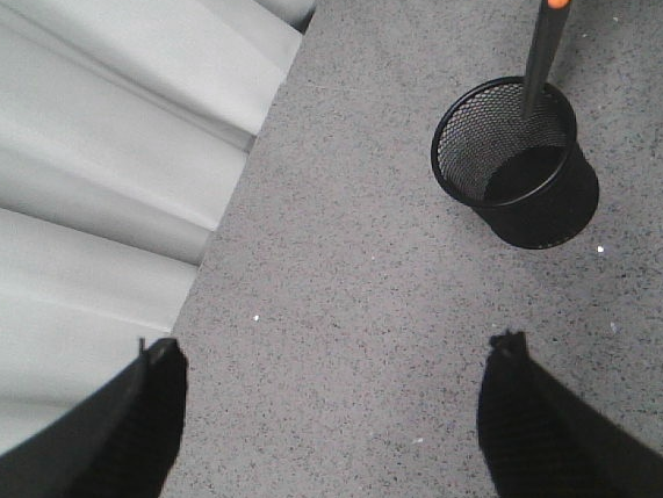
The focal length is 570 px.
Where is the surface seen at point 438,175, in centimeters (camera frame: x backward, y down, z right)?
(-36.9, -4.8, 6.9)

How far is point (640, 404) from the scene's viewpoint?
35.3 centimetres

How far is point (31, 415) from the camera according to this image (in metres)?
0.518

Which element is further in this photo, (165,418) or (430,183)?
(430,183)

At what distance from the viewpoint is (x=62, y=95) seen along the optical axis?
453 millimetres

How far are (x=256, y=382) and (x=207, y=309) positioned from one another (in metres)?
0.101

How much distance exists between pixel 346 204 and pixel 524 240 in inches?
6.73

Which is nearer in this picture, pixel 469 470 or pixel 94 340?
pixel 469 470

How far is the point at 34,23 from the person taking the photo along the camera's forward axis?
45.7 cm

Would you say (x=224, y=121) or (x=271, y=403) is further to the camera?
(x=224, y=121)

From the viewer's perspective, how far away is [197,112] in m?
0.579

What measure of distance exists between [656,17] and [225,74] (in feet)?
1.238

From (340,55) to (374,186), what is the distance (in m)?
0.165

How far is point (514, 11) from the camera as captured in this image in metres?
0.488

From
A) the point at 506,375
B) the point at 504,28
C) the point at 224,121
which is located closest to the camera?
the point at 506,375

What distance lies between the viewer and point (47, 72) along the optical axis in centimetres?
44.4

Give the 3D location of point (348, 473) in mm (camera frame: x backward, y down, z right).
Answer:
(-440, 167, 13)

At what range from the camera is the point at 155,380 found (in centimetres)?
9.6

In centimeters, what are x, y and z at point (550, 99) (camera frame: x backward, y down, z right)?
(-34.2, -9.0, 13.2)

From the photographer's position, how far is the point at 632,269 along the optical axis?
376mm

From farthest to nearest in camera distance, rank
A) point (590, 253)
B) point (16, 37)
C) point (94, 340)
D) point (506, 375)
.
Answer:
point (94, 340) → point (16, 37) → point (590, 253) → point (506, 375)

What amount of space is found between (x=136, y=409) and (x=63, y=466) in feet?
0.057

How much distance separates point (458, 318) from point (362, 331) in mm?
81
